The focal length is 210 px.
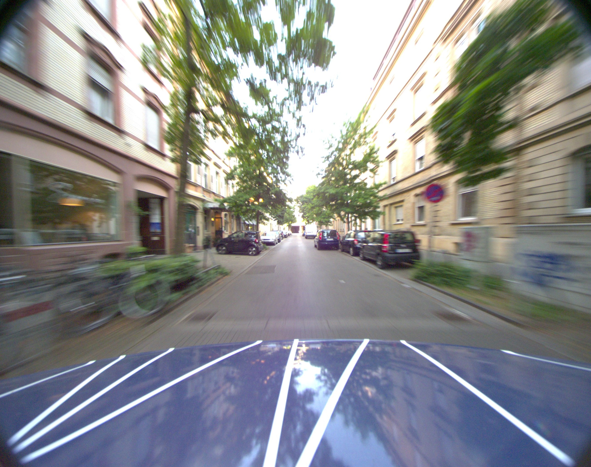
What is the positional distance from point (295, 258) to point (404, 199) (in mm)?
9841

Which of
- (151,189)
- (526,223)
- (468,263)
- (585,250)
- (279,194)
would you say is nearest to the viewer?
(585,250)

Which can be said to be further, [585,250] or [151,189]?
[151,189]

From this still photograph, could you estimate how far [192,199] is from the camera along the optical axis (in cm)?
1365

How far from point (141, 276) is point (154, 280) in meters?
0.22

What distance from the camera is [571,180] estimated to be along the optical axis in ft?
19.8

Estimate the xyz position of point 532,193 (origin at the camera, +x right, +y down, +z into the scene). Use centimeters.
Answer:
(783, -141, 689)

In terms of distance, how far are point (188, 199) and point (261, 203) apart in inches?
192

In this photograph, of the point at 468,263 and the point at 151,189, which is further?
the point at 151,189

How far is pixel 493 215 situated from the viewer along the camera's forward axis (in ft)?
27.2

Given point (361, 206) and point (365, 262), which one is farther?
point (361, 206)

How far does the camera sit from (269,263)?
10859 mm

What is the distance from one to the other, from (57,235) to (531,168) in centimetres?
1598

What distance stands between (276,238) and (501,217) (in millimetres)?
17633

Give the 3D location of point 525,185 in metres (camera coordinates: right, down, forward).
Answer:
(7.83, -1.72, 7.09)

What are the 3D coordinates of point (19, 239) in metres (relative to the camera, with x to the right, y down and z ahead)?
(-7.11, 0.09, 5.31)

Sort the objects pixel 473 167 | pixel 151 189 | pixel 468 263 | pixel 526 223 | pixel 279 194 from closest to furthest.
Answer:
pixel 473 167
pixel 468 263
pixel 526 223
pixel 151 189
pixel 279 194

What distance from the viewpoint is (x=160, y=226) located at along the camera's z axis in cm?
1160

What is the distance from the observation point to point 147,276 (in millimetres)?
3666

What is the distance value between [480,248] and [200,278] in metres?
7.18

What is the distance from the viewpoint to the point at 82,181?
28.0ft

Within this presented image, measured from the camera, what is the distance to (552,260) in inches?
157

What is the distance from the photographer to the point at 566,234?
12.4 feet
